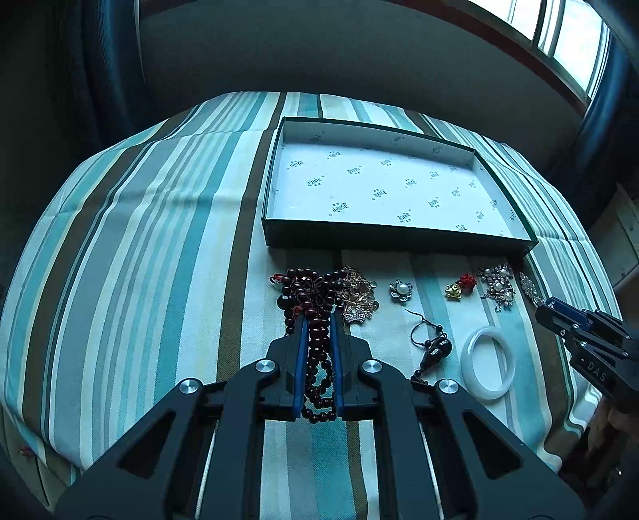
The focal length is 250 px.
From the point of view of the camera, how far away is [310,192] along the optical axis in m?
0.264

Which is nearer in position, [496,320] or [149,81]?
[496,320]

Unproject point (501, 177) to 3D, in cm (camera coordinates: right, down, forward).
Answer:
(36.3, -16.3, 37.3)

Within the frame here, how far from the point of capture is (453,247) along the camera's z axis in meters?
0.224

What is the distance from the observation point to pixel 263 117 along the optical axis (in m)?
0.418

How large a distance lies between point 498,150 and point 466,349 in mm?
651

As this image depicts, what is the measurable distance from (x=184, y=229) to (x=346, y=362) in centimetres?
21.2

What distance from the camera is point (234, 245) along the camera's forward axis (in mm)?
217

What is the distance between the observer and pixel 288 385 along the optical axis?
0.073 m

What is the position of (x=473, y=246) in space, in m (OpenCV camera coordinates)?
(0.164, -0.014, 0.224)

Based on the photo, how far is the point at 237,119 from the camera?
40.9 cm

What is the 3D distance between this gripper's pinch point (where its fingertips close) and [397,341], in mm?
85

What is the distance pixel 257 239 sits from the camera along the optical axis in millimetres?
223

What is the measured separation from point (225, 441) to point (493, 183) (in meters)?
0.431

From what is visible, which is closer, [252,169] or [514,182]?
[252,169]

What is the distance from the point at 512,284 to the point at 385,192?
0.194 m

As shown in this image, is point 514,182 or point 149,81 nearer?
point 514,182

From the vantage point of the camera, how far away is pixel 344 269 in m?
0.204

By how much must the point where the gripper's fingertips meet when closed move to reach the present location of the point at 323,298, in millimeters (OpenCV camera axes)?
(3, -13, 3)

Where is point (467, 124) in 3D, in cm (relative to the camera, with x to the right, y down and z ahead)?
(59.4, -54.2, 74.7)

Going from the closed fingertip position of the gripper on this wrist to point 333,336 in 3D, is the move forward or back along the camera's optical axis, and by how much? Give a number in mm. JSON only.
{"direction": "back", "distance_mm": 28}

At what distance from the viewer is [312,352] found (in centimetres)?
11.4

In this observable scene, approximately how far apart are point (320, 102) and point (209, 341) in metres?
0.528

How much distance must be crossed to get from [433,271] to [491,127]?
981 millimetres

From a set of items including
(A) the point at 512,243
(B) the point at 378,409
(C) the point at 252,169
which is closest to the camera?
(B) the point at 378,409

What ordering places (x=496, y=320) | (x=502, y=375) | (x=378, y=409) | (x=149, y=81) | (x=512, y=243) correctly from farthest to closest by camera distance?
(x=149, y=81), (x=512, y=243), (x=496, y=320), (x=502, y=375), (x=378, y=409)

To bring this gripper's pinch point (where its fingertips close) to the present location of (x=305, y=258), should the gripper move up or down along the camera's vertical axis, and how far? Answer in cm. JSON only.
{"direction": "up", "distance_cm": 3.6}
